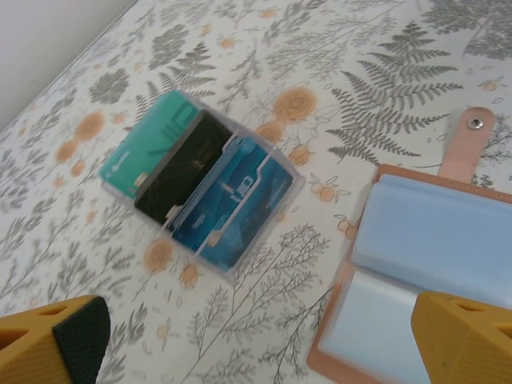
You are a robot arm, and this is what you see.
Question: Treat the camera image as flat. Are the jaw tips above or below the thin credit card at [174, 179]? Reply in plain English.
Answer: In the camera image, the jaw tips are below the thin credit card at [174, 179].

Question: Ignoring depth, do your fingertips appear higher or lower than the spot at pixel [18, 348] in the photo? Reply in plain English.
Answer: In the photo, the fingertips appear higher than the spot at pixel [18, 348].

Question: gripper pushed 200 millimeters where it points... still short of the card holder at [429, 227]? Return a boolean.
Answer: False

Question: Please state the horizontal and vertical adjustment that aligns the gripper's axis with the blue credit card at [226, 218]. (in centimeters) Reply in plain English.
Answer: The sideways and vertical offset from the gripper's axis to the blue credit card at [226, 218] is 2.3 centimeters to the left and 4.9 centimeters down.

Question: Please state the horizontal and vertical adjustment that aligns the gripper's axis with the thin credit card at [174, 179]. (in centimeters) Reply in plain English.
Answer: The sideways and vertical offset from the gripper's axis to the thin credit card at [174, 179] is 6.3 centimeters to the left and 2.3 centimeters down.

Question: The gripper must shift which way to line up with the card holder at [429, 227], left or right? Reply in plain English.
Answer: In this image, the card holder at [429, 227] sits on the gripper's right.

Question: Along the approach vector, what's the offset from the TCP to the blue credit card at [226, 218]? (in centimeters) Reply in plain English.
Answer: Ignoring sideways offset, the blue credit card at [226, 218] is ahead of the fingertips along the gripper's axis by 13.8 centimeters.

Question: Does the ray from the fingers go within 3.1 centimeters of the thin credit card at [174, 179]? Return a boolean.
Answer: False

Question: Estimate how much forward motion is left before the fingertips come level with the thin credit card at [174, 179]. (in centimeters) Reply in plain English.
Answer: Along where the gripper points, the separation between its tips and the thin credit card at [174, 179] is 15.2 centimeters.

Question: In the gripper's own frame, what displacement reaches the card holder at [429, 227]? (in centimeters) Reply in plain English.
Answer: In gripper coordinates, the offset from the fingertips to the card holder at [429, 227] is 11.7 centimeters to the right, 4.1 centimeters down and 11.4 centimeters forward.

